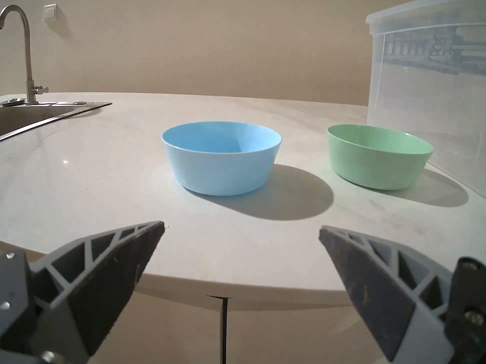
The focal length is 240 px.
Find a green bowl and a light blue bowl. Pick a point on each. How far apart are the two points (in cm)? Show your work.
Green bowl: at (380, 158), depth ≈ 22.3 cm
Light blue bowl: at (218, 158), depth ≈ 19.1 cm
Difference across the image ≈ 15.0 cm
Depth difference = 22.3 − 19.1 = 3.2 cm
Total distance = √(difference across the image² + depth difference²) = √(15.0² + 3.2²) = 15.3 cm
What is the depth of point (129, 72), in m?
1.136
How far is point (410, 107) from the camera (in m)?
0.369
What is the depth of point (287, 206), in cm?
21.0
